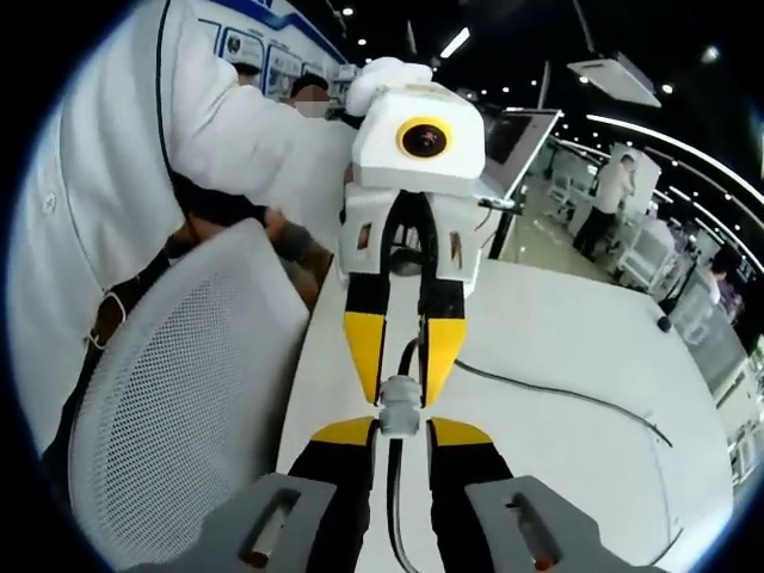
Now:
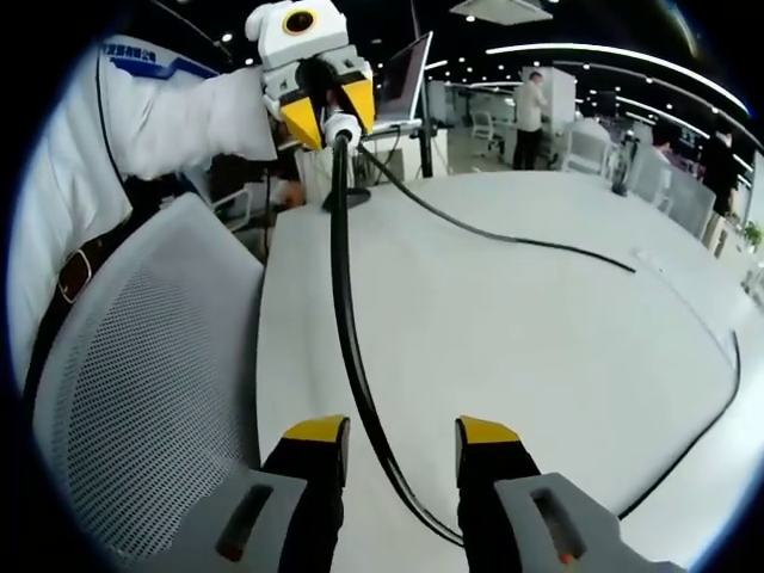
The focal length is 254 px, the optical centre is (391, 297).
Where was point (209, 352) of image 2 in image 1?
[239, 405]
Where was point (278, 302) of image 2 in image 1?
[316, 372]
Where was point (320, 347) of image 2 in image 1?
hidden
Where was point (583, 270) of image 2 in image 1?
[591, 431]
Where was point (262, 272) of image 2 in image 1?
[306, 320]
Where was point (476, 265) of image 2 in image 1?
[506, 404]
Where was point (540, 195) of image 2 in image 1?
[592, 319]
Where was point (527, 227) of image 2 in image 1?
[566, 365]
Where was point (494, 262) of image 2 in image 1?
[522, 404]
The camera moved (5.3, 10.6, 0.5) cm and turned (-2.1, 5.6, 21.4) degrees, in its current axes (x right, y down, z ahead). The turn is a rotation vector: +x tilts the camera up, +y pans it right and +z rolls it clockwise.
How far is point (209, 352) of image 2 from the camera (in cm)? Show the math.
Same point in image 1: (239, 405)
Lens distortion: too large to triangulate
Estimated depth ≈ 20.1 cm
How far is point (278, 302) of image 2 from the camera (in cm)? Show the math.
Same point in image 1: (316, 372)
Lens distortion: too large to triangulate
Estimated depth ≈ 27.8 cm
